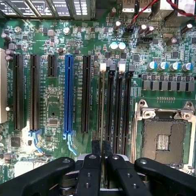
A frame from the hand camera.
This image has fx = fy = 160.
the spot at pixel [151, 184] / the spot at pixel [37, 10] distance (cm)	18.8
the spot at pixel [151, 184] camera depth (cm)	9.9
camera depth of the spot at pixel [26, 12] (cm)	17.4
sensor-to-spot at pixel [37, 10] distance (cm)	16.7
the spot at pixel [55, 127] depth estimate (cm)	19.2
